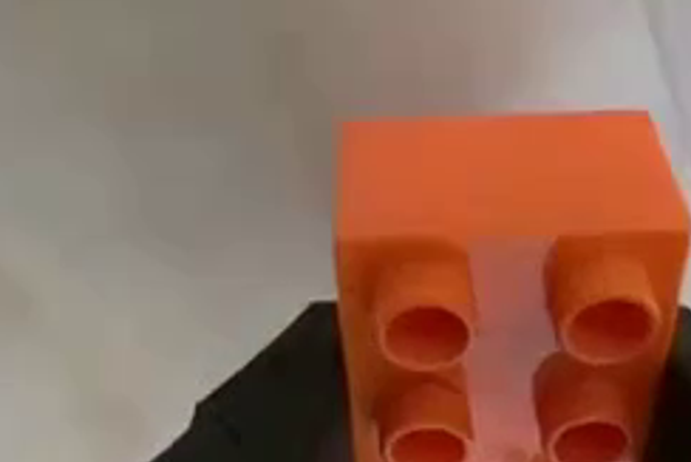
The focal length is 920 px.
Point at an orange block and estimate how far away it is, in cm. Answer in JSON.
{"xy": [514, 222], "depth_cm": 7.9}
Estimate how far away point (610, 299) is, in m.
0.08
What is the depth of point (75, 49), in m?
0.11
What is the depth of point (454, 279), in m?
0.08
